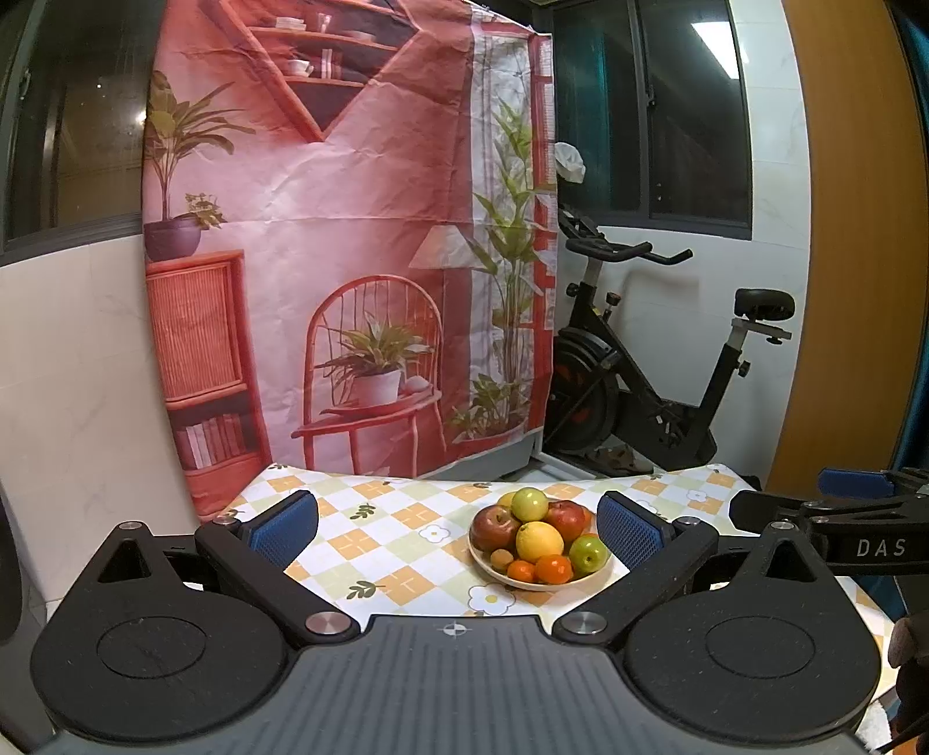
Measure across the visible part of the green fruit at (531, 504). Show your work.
True size ≈ 4.7 cm
Edge pixels: (511, 504), (548, 504)
Size in pixels = 548 - 511 = 37 px
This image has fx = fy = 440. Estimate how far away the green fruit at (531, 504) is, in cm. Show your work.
Depth = focal length * true size / size in pixels = 440 * 4.7 / 37 = 55.9 cm
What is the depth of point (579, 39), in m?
1.602
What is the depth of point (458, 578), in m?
0.504
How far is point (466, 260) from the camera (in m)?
1.199
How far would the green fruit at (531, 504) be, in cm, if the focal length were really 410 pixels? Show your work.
Depth = focal length * true size / size in pixels = 410 * 4.7 / 37 = 52.1 cm
